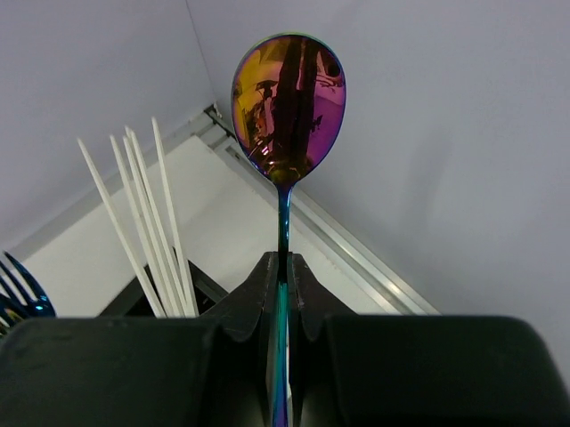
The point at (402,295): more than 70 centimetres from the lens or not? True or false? False
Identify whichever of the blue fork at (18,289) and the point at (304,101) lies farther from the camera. The blue fork at (18,289)
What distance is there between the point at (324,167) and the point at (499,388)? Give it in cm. 34.6 centimetres
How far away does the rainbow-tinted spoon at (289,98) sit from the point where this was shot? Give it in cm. 11.9 centimetres
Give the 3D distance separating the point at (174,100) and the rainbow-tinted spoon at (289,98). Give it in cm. 36.1 centimetres
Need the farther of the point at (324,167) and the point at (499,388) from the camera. The point at (324,167)
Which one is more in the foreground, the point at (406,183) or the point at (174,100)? The point at (406,183)
